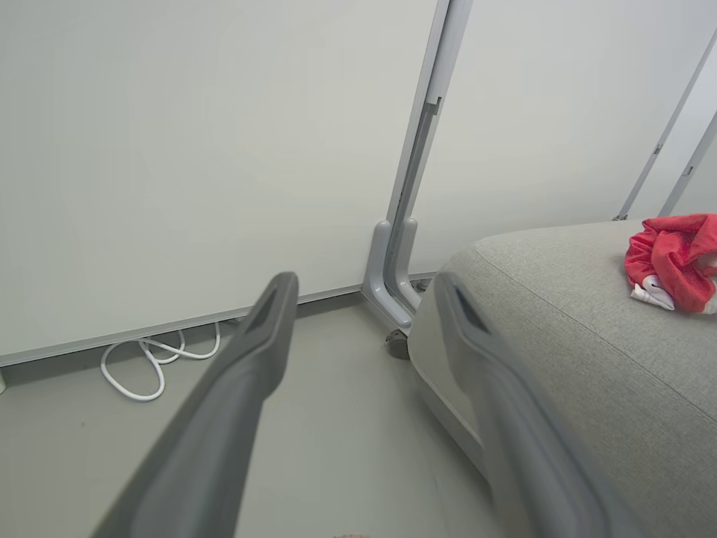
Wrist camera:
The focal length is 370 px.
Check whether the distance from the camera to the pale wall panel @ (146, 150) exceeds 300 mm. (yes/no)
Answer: Yes.
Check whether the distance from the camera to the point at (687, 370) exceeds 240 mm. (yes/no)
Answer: Yes.
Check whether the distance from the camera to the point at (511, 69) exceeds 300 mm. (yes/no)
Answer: Yes.
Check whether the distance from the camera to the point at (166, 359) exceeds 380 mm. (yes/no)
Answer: Yes.
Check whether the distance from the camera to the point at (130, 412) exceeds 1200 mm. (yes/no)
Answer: No.
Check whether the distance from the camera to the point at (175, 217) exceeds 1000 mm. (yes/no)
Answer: No.
